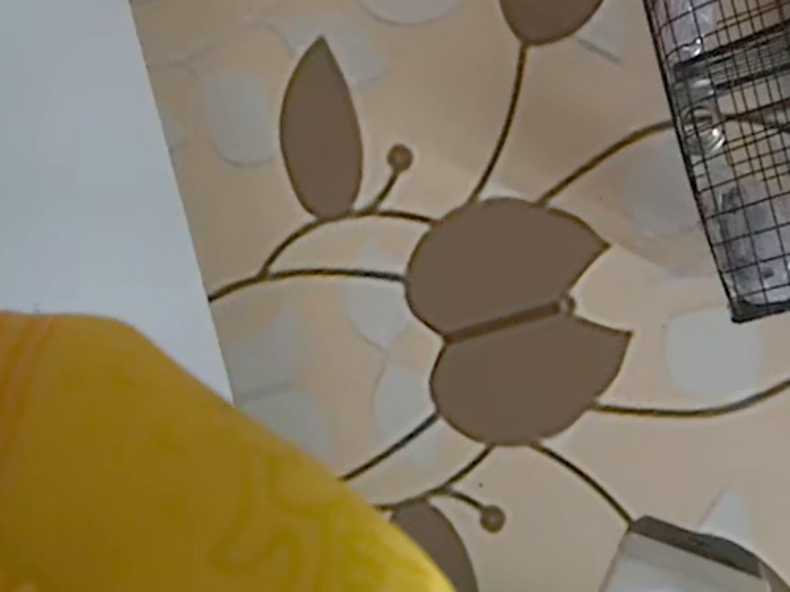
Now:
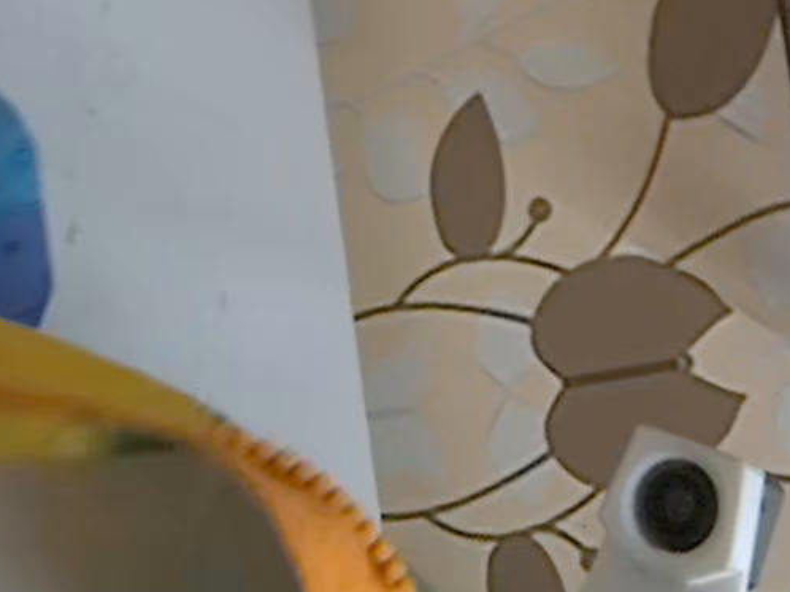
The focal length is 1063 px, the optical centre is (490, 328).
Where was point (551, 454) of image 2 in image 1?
[439, 415]
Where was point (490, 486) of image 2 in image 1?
[381, 454]
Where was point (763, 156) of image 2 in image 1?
[627, 78]
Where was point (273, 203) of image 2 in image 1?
[93, 196]
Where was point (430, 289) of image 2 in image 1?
[293, 255]
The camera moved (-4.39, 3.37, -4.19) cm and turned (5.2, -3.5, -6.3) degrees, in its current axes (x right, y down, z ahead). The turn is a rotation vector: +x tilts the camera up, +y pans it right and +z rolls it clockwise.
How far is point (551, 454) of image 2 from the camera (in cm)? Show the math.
Same point in image 1: (439, 415)
Lens distortion: small
Corrected for the turn = (439, 415) rotated by (-5.2, 3.5, 6.3) degrees = (489, 510)
Shift in x = 489 - 551 = -62 px
Pixels from centre = 489 - 490 = -1 px
Depth = (focal length * move right - pixels from centre * move ahead) / shift = (1063 * (-4.39) - (-1) * (-4.19)) / (-62) = (-4666.57 - 4.19) / (-62) = -4670.76 / (-62) = 75.3 cm
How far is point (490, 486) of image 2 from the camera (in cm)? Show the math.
Same point in image 1: (381, 454)
Lens distortion: small, but non-square pixels can throw off triangulation
Depth: about 75.8 cm
